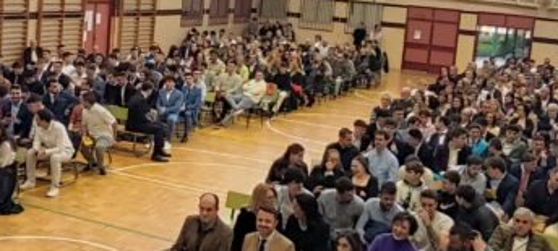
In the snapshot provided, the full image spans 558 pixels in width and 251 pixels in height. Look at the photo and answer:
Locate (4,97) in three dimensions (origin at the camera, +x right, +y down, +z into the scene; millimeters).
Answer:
(-4091, -406, 12167)

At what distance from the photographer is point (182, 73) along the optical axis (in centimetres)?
1606

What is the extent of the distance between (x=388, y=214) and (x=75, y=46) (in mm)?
14668

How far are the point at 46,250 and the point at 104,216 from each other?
4.71 feet

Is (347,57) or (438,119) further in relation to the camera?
(347,57)

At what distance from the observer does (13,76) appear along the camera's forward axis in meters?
15.2

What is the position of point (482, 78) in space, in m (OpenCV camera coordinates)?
(4.77, -1.12, 20.12)

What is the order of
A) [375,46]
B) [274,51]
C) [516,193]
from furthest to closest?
1. [375,46]
2. [274,51]
3. [516,193]

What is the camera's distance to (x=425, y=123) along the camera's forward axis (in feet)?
42.8

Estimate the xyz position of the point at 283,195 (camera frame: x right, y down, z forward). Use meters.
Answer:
(0.03, 0.69, 8.41)

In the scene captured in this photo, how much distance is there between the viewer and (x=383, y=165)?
33.9 ft

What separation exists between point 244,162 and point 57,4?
28.5ft

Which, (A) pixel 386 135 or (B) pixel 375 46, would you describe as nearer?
(A) pixel 386 135

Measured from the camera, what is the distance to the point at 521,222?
755cm

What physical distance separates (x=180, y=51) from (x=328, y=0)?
9040 mm

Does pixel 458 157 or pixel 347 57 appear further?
pixel 347 57

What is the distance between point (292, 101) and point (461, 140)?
8251 millimetres

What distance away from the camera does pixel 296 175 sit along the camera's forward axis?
790 centimetres

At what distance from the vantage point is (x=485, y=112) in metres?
14.3

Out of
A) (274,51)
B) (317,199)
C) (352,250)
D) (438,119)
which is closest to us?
(352,250)

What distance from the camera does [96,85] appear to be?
14662 mm

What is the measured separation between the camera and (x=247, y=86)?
57.5ft

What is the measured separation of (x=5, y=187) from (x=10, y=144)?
0.50 meters
